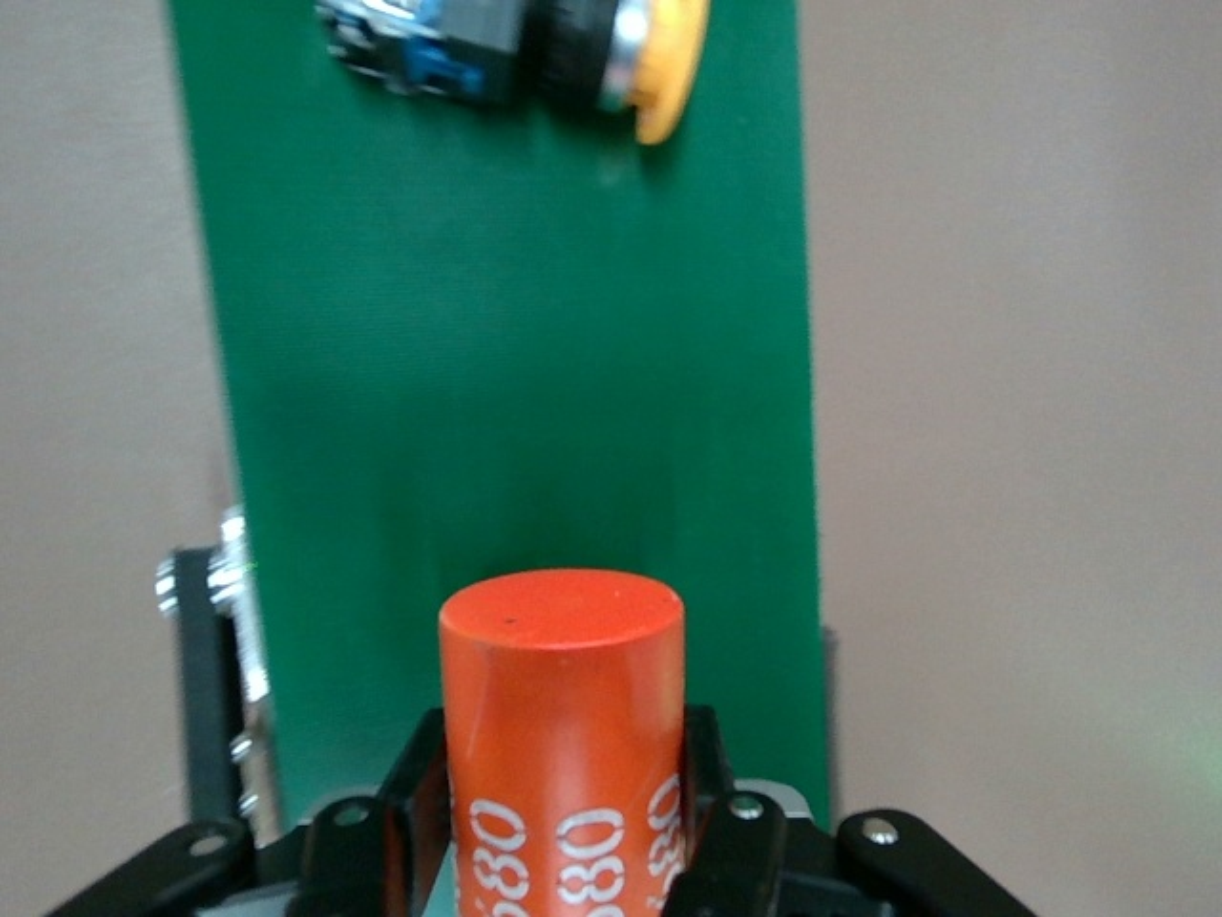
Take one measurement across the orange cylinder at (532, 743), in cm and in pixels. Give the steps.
Actual span ≈ 4.1 cm
Endpoints: (447, 743), (680, 743)
Apparent span = 680 - 447 = 233 px
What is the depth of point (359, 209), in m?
0.17
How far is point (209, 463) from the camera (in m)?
0.23
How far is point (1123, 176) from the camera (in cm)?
31.3
